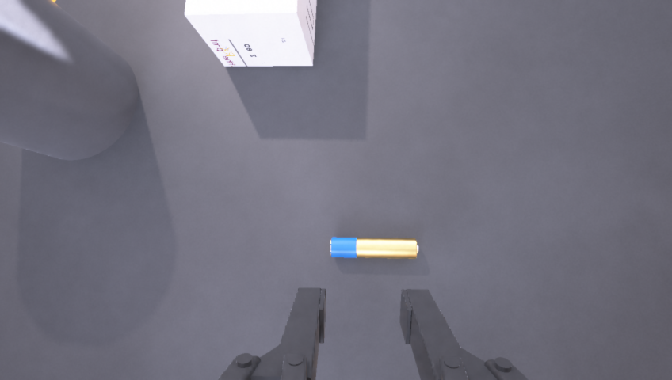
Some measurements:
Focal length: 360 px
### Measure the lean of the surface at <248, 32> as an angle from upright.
0 degrees

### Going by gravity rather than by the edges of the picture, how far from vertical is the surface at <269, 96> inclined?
90 degrees

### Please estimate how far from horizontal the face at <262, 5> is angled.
0 degrees

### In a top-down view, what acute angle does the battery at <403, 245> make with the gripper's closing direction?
0 degrees

